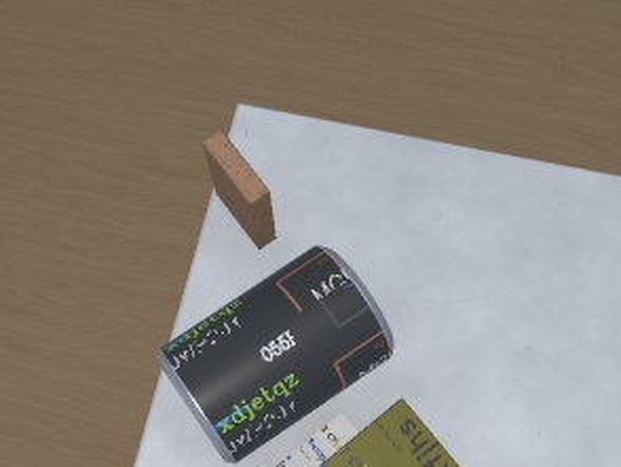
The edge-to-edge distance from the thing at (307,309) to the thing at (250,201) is 3.0 centimeters.
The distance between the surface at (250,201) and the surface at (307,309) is 6.8 centimeters.
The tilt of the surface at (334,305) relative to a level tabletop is 8°.
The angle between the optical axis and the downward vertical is 21°.
